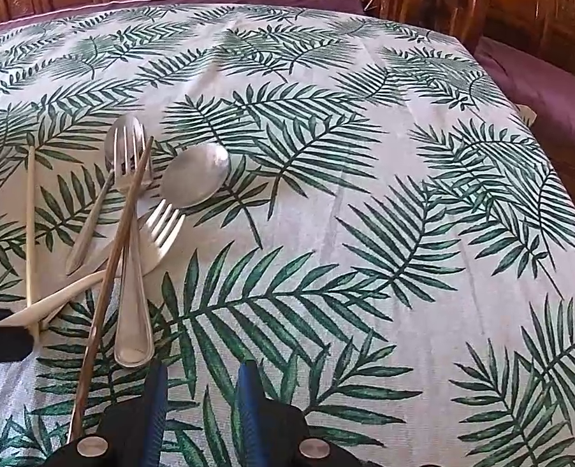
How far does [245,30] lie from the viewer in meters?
0.473

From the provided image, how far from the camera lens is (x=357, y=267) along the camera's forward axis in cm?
21.3

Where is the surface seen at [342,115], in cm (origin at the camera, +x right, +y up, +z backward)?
(5.0, 10.1, -32.7)

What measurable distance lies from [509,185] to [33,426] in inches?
14.16

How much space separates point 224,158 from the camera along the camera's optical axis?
0.236m

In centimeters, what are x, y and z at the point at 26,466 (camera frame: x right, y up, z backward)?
(-10.7, -9.9, -11.8)

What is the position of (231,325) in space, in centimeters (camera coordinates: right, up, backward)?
(-2.6, -4.4, -18.1)

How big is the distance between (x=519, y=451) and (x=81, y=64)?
1.766ft

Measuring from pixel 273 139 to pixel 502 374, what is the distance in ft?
0.720

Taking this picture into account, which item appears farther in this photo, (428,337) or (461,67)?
(461,67)

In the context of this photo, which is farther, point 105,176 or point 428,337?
point 105,176

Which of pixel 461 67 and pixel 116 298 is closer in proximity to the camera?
pixel 116 298

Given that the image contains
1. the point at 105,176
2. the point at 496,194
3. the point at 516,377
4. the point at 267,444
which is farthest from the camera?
the point at 496,194

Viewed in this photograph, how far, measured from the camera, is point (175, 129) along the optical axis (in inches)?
11.54

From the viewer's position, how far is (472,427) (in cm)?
15.6

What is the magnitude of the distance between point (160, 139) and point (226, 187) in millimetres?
78

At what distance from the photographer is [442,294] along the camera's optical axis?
207 mm

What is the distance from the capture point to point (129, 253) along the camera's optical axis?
8.05 inches

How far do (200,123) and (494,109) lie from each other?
324mm

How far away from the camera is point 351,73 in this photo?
394mm

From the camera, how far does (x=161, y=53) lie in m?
0.408

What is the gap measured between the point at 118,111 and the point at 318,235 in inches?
8.23

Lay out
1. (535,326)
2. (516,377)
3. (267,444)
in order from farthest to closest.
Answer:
(535,326) → (516,377) → (267,444)
